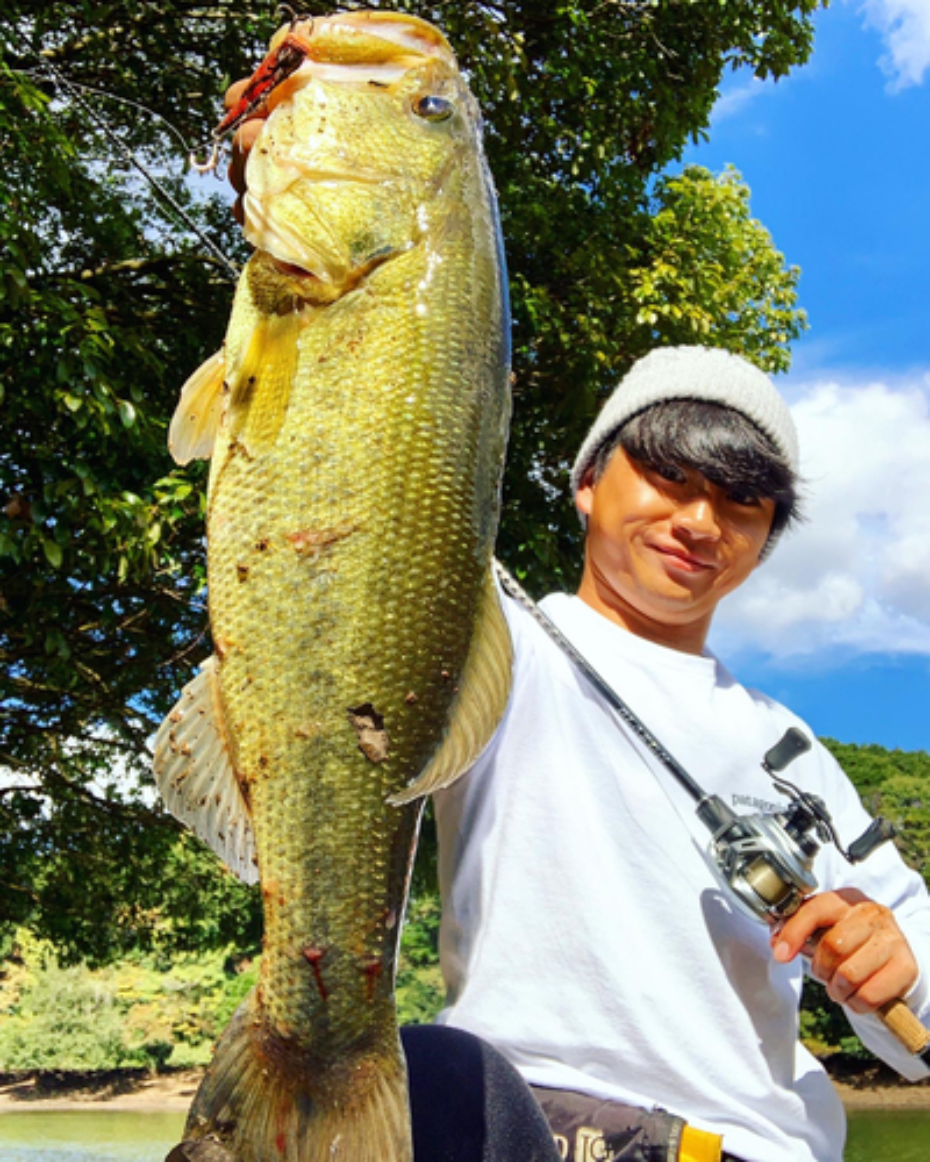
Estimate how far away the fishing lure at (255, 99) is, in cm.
64.3
